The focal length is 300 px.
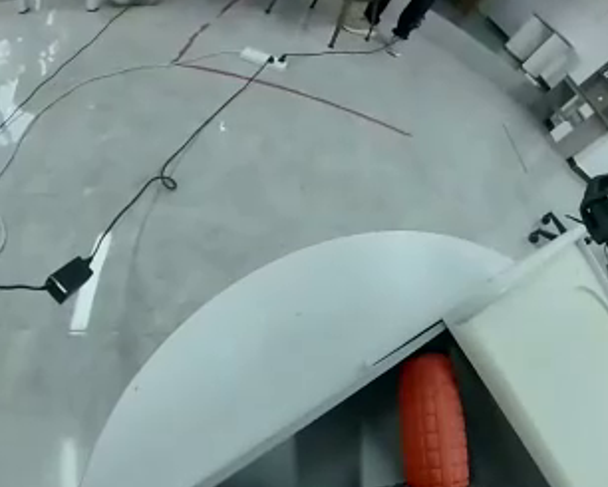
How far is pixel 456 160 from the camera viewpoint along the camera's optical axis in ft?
5.140

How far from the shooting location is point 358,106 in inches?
60.23

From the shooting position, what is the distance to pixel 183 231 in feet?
2.990

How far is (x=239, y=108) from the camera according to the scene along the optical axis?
1272mm

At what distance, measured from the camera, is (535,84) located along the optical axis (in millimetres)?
2788

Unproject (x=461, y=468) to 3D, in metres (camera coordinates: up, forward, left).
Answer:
(-0.069, 0.066, -0.044)

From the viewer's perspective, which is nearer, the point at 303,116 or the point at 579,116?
the point at 303,116

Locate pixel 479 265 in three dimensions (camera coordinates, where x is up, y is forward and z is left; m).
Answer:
(-0.011, 0.202, -0.130)

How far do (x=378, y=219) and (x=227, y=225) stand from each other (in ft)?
1.699

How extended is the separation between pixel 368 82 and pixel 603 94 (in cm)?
286.0

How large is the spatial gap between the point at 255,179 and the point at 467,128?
1565mm

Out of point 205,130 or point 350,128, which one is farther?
point 350,128

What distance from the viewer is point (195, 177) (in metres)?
1.027

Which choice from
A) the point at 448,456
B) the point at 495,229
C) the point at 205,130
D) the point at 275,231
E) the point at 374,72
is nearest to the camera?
the point at 448,456

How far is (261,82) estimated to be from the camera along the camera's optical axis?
1413 mm

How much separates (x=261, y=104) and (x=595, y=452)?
1449mm

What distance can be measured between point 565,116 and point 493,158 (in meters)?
1.932

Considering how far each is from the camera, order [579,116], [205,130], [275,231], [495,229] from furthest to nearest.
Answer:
[579,116] > [495,229] > [205,130] > [275,231]

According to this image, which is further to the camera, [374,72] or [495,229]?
[374,72]

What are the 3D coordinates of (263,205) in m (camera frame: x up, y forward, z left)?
(0.118, 1.024, 0.127)

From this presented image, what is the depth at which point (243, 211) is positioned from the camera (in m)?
0.994

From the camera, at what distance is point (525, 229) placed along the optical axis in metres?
1.457

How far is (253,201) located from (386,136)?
2.558ft
